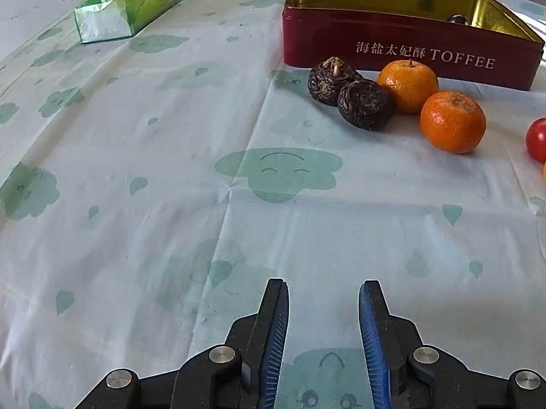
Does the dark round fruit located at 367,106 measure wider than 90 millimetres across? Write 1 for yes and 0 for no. 0
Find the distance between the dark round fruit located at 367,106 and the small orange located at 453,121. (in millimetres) Straight line: 53 millimetres.
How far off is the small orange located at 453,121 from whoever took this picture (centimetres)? Approximately 18.5 centimetres.
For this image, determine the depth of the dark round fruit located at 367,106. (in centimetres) About 20.4 centimetres from the camera.
